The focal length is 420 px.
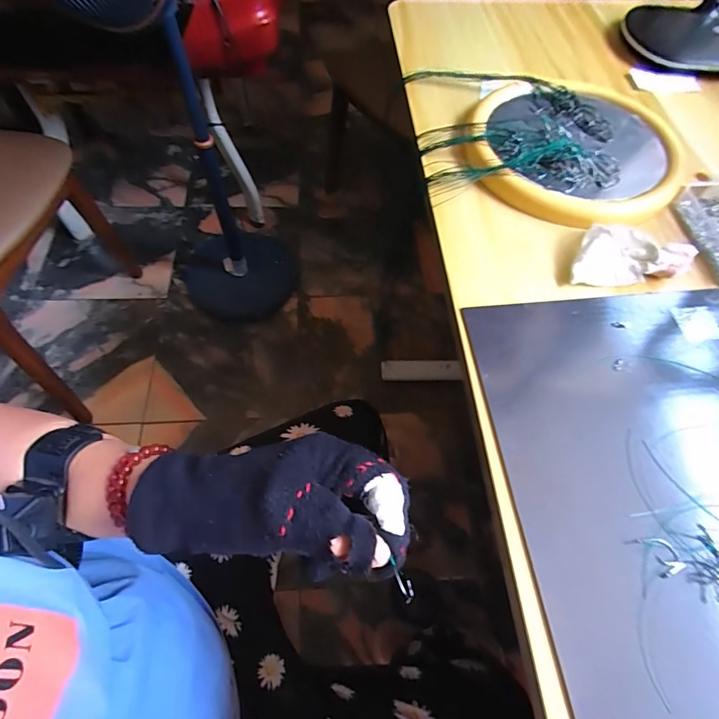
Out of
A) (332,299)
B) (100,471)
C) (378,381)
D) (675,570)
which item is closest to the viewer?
(675,570)

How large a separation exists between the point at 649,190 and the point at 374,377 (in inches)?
33.58

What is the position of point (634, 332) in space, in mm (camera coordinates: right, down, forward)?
(187, -19, 286)

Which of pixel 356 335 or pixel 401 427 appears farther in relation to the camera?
pixel 356 335

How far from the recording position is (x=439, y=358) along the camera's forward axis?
1.21 meters

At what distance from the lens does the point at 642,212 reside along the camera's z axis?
33.8 cm

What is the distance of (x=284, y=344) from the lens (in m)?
1.18

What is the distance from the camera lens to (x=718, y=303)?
0.30 m

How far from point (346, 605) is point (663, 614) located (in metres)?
0.83

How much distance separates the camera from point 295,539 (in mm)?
207

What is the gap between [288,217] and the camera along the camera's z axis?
4.716 feet

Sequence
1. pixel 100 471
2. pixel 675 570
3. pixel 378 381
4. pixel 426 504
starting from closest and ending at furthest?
pixel 675 570 < pixel 100 471 < pixel 426 504 < pixel 378 381

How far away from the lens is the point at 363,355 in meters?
1.19

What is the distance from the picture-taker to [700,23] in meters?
0.48

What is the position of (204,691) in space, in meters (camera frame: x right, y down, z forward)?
(-0.127, 0.271, 0.337)

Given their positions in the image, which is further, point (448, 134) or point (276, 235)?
point (276, 235)

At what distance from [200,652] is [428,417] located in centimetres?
82.5

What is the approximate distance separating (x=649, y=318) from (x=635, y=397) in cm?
6.7

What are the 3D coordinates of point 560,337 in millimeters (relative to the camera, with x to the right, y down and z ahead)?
(136, -15, 285)

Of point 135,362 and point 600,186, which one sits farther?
point 135,362

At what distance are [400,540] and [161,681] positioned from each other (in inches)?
9.43

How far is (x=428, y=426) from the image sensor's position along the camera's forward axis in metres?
1.10

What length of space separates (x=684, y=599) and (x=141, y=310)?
4.436 ft
